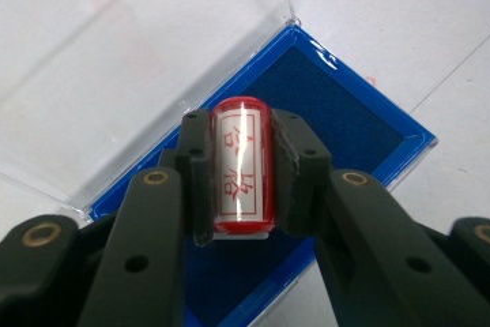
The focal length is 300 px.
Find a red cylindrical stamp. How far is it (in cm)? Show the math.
Location: (241, 113)
Edge pixels: (239, 97), (245, 233)
Apparent span = sqrt((245 - 239)^2 + (233 - 97)^2) = 136 px
Actual span: about 4.8 cm
Distance from the camera = focal length * actual span / apparent span = 300 * 4.8 / 136 = 10.6 cm
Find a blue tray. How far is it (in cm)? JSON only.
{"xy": [241, 271], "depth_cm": 12.2}
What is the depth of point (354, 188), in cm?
7.5
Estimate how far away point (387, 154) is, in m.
0.125
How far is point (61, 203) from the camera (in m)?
0.153
